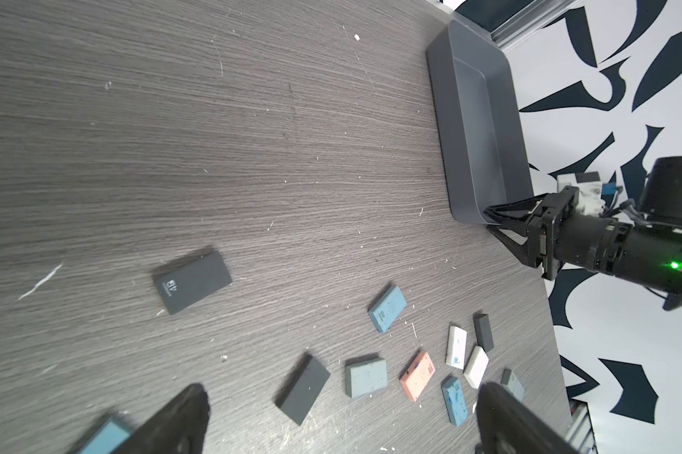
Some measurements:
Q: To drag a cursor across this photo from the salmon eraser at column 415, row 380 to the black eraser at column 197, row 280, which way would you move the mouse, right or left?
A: left
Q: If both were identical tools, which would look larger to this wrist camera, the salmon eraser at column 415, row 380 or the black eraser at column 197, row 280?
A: the black eraser
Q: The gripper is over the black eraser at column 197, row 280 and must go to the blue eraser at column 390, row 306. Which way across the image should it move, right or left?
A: right
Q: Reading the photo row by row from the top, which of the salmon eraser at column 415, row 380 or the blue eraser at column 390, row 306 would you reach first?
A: the blue eraser
